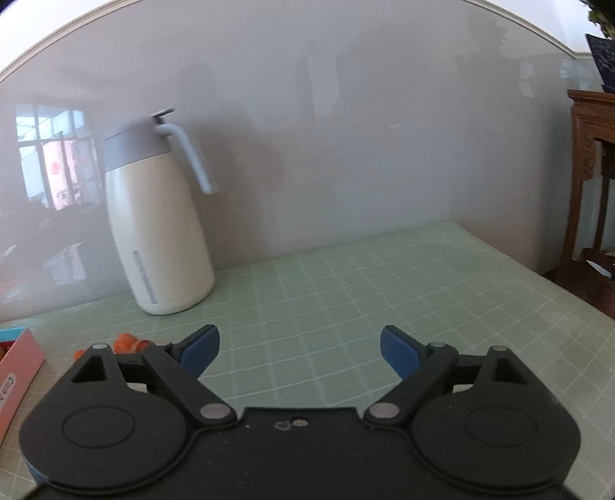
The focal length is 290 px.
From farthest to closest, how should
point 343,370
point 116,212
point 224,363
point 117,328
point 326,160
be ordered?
point 326,160, point 117,328, point 116,212, point 224,363, point 343,370

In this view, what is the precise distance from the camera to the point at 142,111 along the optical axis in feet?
1.177

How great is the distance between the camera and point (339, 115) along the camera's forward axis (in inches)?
16.76

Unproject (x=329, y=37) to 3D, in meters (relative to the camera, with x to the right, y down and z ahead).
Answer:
(0.046, -0.376, 0.368)

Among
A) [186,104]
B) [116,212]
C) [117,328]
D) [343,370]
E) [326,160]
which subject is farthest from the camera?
[326,160]

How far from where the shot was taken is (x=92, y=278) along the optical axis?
43.6 centimetres

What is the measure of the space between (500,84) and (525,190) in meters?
0.276

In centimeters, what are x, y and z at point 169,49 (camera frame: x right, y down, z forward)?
(-21.3, -34.1, 32.7)

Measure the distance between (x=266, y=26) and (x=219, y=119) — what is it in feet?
0.593

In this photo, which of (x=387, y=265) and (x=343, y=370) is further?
(x=387, y=265)

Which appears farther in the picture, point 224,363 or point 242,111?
point 242,111

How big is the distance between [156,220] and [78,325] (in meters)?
0.246

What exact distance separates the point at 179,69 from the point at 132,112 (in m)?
0.103

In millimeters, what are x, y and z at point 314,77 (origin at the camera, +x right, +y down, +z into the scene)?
(20, -299, 394)

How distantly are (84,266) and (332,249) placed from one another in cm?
46.1

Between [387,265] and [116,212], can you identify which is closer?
[116,212]

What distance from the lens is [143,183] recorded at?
29.9 centimetres

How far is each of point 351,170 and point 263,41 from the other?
0.268m

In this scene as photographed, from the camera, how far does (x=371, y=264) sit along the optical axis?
1.344 feet

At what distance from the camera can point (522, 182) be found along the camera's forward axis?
1.798 ft

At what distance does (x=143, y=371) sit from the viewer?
0.078 metres

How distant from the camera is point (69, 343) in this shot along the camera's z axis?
1.018ft

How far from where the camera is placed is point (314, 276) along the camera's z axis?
1.315ft
